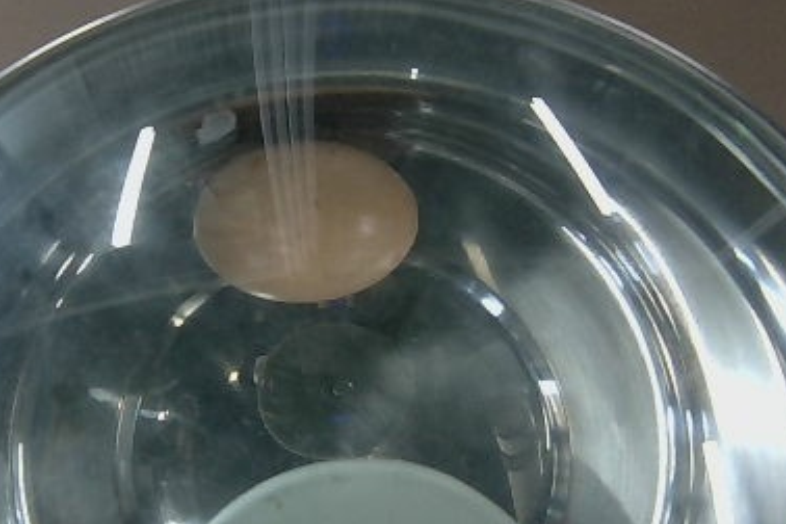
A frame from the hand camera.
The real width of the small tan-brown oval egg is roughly 5.9 cm.
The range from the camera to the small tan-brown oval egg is 24.6 cm.
